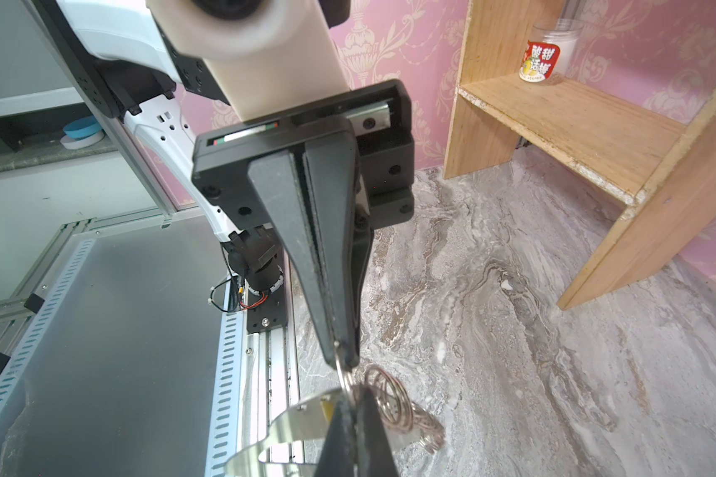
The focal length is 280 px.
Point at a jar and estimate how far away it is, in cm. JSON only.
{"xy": [555, 34], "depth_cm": 50.4}
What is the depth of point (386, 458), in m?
0.065
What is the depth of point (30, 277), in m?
0.631
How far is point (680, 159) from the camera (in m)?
0.281
